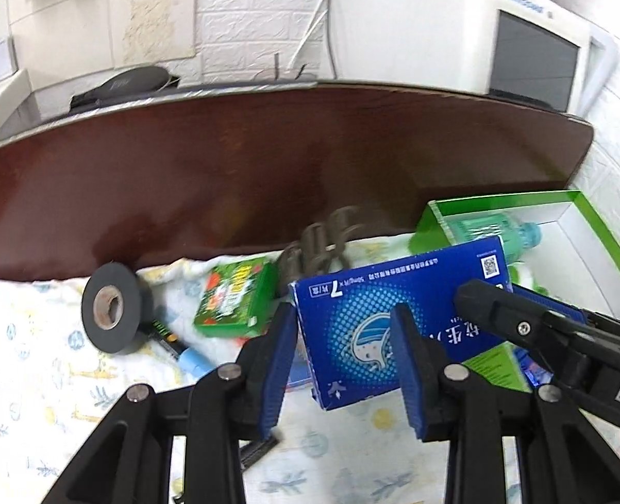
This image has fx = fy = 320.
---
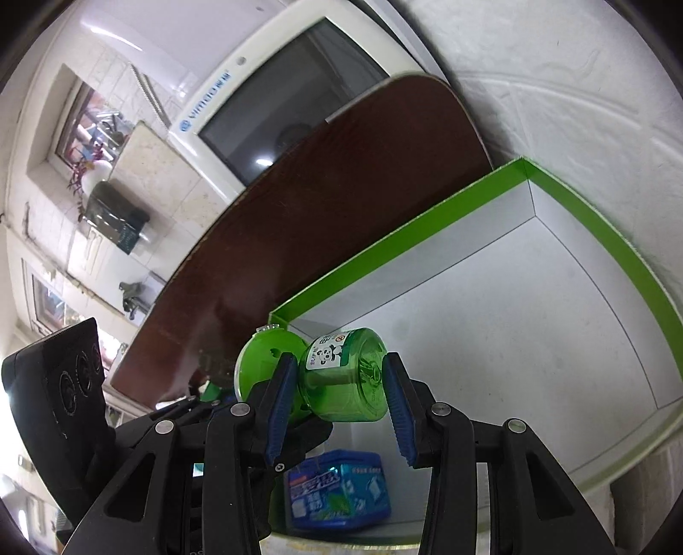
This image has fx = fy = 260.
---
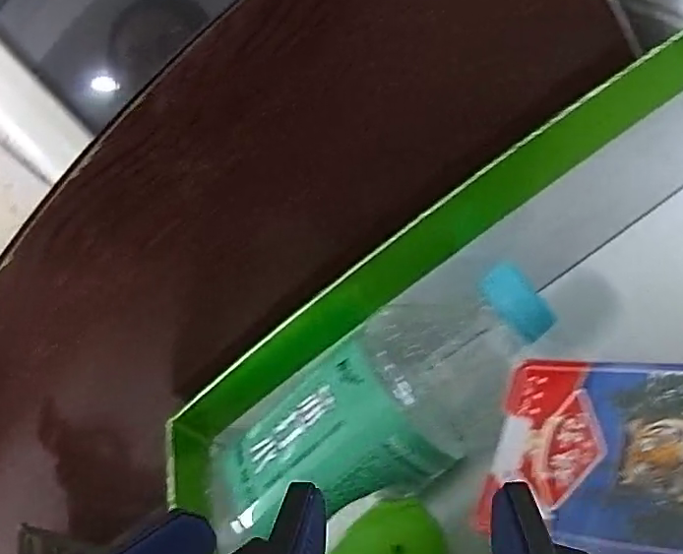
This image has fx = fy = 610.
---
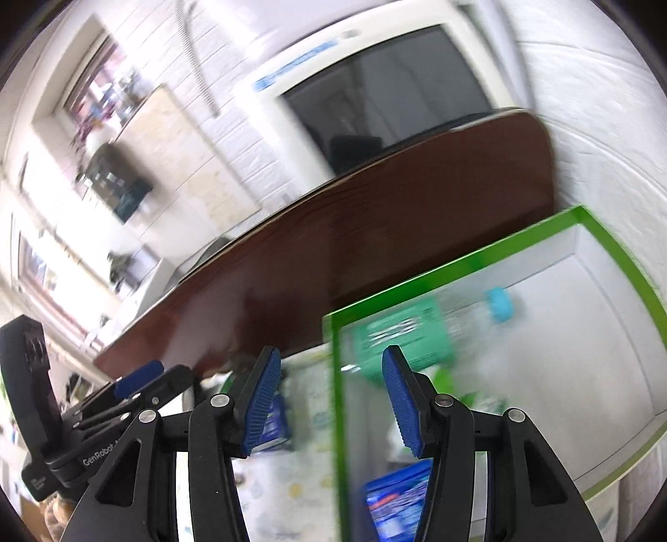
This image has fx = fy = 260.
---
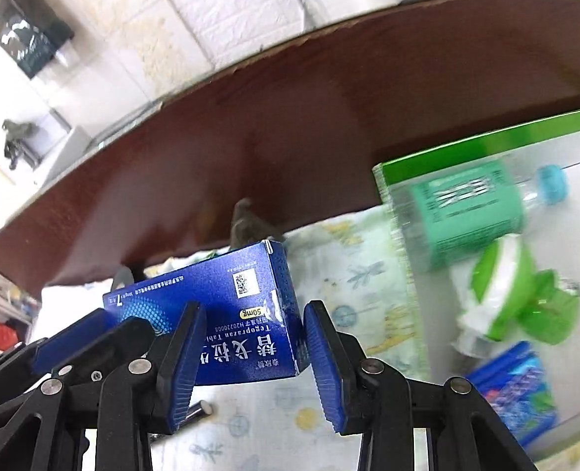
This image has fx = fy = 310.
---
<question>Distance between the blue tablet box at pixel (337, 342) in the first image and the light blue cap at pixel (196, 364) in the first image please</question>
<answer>14.2 cm</answer>
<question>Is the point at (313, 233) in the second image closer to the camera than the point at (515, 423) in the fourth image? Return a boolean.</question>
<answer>False</answer>
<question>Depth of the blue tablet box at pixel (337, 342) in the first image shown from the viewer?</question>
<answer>11.9 cm</answer>
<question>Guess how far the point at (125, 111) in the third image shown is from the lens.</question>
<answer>18.5 cm</answer>
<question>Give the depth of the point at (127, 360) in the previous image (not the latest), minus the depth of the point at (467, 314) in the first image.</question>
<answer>22.1 cm</answer>
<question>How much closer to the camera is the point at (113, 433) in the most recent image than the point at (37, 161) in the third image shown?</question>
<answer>18.5 cm</answer>
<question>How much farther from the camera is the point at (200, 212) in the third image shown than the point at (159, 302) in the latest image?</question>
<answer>8.4 cm</answer>
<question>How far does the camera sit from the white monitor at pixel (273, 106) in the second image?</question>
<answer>17.4 cm</answer>
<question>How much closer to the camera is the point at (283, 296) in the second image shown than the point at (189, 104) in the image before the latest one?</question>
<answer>21.8 cm</answer>
